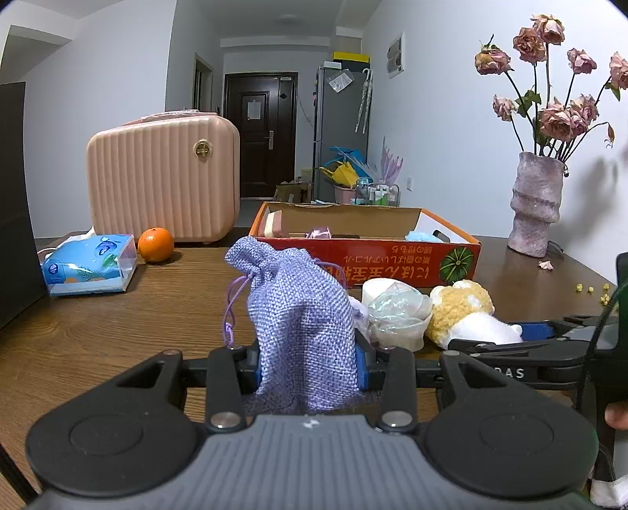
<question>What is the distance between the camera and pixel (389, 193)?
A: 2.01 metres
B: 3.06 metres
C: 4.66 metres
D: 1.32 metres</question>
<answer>A</answer>
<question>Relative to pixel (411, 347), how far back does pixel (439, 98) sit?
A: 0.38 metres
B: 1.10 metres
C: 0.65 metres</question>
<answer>B</answer>
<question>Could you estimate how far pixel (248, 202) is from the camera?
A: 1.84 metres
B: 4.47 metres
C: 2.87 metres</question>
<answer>B</answer>
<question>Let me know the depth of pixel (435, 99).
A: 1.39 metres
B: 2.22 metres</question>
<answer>A</answer>
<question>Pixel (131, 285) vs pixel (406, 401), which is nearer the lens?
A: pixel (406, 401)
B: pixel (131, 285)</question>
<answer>A</answer>
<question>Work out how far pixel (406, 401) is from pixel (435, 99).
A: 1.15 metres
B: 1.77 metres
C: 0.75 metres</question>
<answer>B</answer>
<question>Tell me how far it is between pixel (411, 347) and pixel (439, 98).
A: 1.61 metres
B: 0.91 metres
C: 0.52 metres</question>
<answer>A</answer>
